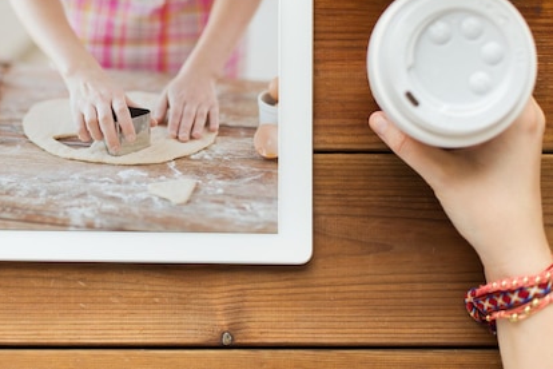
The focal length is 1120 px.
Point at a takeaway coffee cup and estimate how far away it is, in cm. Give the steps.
Location: (452, 63)
Edges: (372, 35), (532, 91)
Size in the image = √((532 - 372)² + (91 - 35)²) = 170 px
True size ≈ 9.4 cm
Distance from the camera = focal length × true size / size in the image = 1120 × 9.4 / 170 = 61.9 cm
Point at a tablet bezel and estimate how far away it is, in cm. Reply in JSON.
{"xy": [118, 242], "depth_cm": 66.9}
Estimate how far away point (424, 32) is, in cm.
62.2
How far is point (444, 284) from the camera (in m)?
0.68
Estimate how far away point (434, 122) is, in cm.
61.0
